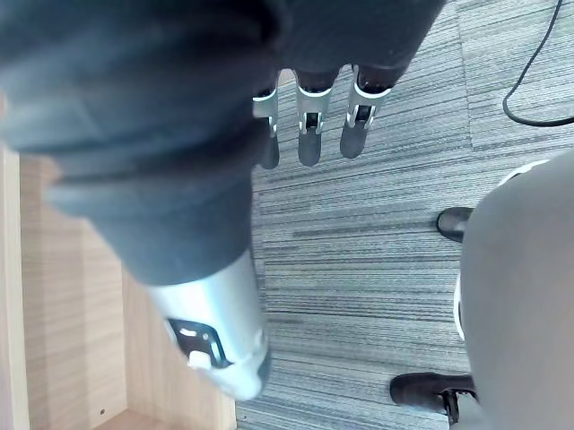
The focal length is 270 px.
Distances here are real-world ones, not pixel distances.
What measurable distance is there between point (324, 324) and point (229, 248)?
655 mm

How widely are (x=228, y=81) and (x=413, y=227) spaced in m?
0.604

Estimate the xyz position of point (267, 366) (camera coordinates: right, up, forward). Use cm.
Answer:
(-0.4, -4.9, 9.5)

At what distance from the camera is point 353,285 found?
633 millimetres

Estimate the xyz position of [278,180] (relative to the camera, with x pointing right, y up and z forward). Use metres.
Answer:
(0.001, 0.120, 0.727)

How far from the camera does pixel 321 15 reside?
6.3 centimetres

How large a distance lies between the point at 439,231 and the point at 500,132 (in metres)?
0.215

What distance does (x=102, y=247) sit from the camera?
0.840 meters

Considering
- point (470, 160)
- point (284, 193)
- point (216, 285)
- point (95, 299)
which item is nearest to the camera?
point (216, 285)

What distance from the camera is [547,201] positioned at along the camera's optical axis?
3.44 inches

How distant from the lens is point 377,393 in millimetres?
607

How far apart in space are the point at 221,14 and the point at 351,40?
37mm

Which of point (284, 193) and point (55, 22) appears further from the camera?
point (284, 193)

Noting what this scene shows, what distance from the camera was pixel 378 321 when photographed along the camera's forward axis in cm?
60.9

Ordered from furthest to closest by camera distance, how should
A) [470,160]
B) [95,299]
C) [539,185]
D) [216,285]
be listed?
[95,299], [470,160], [539,185], [216,285]

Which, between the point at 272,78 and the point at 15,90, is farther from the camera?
the point at 272,78

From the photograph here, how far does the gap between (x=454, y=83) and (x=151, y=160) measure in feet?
2.237

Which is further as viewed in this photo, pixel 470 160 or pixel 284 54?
pixel 470 160

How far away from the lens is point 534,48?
1.612 ft

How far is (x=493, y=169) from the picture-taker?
1.703 feet

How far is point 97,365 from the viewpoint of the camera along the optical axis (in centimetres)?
79.7

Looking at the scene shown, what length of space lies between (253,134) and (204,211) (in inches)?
0.84

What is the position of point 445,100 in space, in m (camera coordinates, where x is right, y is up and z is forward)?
(0.341, 0.254, 0.556)
